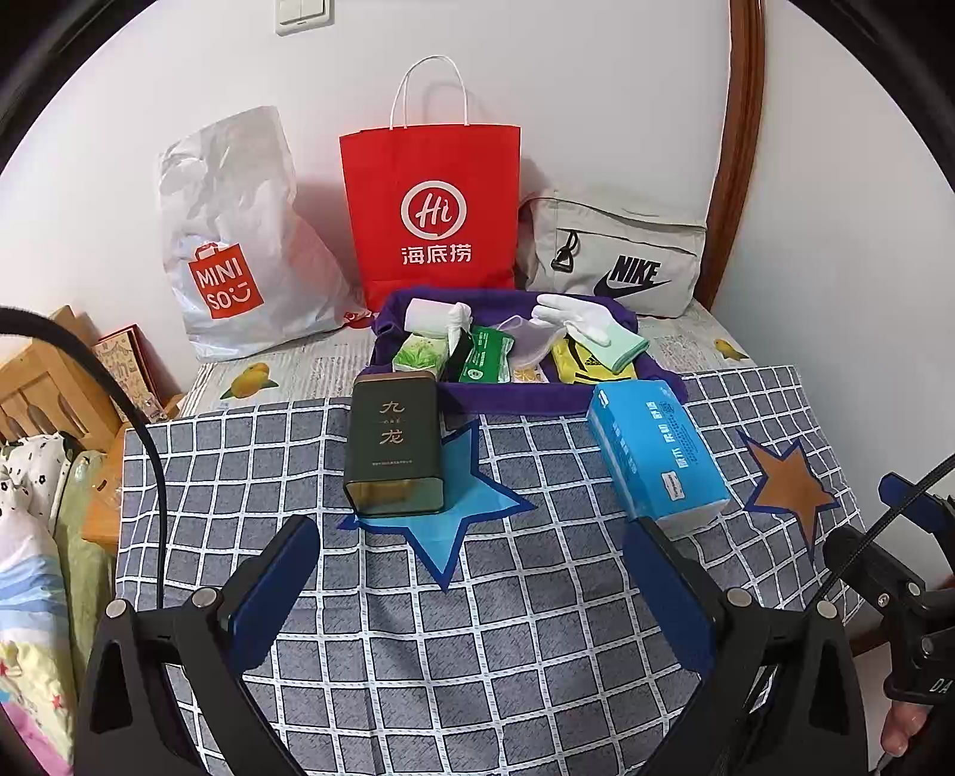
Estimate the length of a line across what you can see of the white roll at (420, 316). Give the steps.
Actual size ≈ 5.8 cm
Endpoints: (405, 313), (449, 322)
Apparent size = sqrt((449 - 405)^2 + (322 - 313)^2) = 45 px
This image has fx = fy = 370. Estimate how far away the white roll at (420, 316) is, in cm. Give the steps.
Depth = focal length * actual size / apparent size = 370 * 5.8 / 45 = 47.7 cm
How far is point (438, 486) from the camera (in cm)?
28.5
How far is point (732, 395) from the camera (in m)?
0.41
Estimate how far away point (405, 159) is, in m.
0.37
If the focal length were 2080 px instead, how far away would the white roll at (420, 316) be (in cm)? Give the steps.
Depth = focal length * actual size / apparent size = 2080 * 5.8 / 45 = 268.1 cm
